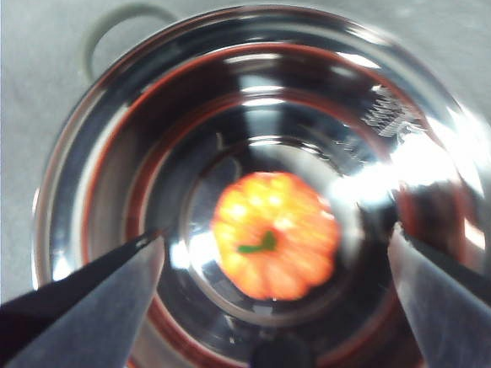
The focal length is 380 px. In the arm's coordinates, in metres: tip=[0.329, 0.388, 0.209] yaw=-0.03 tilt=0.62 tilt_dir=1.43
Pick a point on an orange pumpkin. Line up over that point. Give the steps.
Orange pumpkin: pixel (275, 233)
Where the gripper would land: (263, 245)
Gap right in the image ≈ 0.006 m
Gap up in the image ≈ 0.007 m
Image right, in the arm's axes = (cos(yaw), sin(yaw)) = (cos(-0.03), sin(-0.03)) = (1.000, -0.030)
Image up, in the arm's axes = (-sin(yaw), cos(yaw)) = (0.030, 1.000)
Move = gap right × image right + gap up × image up = 0.006 × (1.000, -0.030) + 0.007 × (0.030, 1.000) = (0.006, 0.007) m
Goal = tip + move = (0.329, 0.388) + (0.006, 0.007) = (0.335, 0.395) m
Length of the move = √(0.006² + 0.007²) = 0.009 m
Lined up before moving (within 0.02 m)? 0.009 < 0.02, so yes
